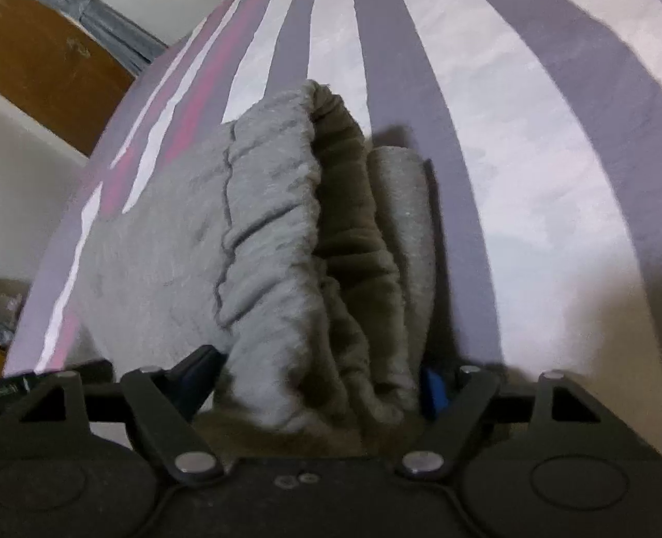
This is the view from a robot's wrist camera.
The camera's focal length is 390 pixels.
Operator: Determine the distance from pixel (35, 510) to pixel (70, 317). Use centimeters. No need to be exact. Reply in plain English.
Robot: Roughly 48 centimeters in a straight line.
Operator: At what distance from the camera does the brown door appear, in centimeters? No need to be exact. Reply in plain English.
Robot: 154 centimeters, roughly.
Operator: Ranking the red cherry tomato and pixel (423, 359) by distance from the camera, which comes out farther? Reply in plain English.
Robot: There isn't a red cherry tomato in this view.
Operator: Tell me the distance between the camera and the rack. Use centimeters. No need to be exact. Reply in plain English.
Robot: I can't find the rack in this picture.
